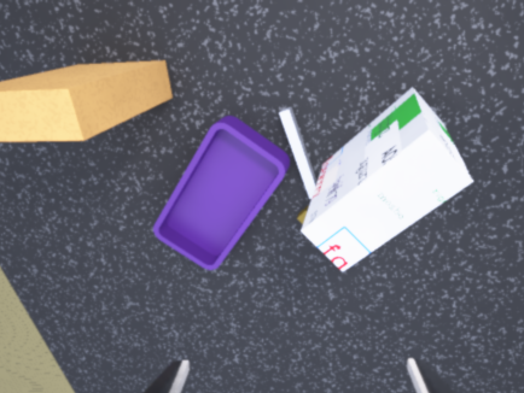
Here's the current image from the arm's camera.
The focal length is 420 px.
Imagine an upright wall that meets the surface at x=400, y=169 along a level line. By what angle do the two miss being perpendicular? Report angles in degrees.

0

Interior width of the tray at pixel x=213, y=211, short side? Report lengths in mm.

71

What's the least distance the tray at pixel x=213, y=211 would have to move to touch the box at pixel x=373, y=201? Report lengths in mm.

34

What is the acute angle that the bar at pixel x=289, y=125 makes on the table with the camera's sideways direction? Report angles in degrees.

69

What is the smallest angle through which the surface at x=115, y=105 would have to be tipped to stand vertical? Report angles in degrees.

0

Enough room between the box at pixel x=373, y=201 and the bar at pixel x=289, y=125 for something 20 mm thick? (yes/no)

No.

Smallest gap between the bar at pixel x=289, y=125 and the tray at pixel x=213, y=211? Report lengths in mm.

10

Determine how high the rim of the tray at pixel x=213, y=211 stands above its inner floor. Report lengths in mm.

21

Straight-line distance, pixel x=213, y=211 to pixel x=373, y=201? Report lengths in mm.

233

